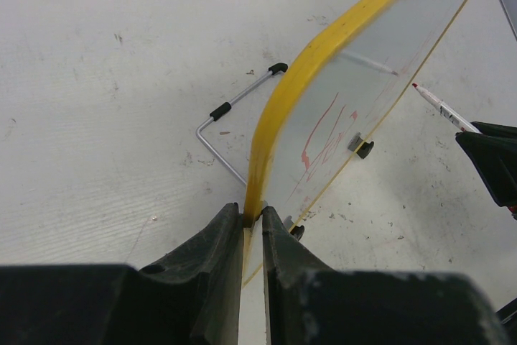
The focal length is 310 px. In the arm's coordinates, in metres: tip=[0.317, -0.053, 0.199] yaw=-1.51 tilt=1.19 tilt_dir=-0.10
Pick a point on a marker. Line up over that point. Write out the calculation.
Marker: pixel (448, 113)
Spot straight below the gripper: (186, 238)
Offset right in the image ≈ 0.231 m
Offset up in the image ≈ 0.125 m
Image right, in the arm's axes = (cos(yaw), sin(yaw)) = (cos(-1.51), sin(-1.51)) = (0.061, -0.998)
Image up, in the arm's axes = (-sin(yaw), cos(yaw)) = (0.998, 0.061)
Move = offset right × image right + offset up × image up = 0.231 × (0.061, -0.998) + 0.125 × (0.998, 0.061) = (0.139, -0.223) m
Target = tip + move = (0.317, -0.053) + (0.139, -0.223) = (0.456, -0.276) m
Length of the move = √(0.139² + (-0.223)²) = 0.263 m
Lined up before moving (within 0.02 m)? 0.263 ≥ 0.02, so no
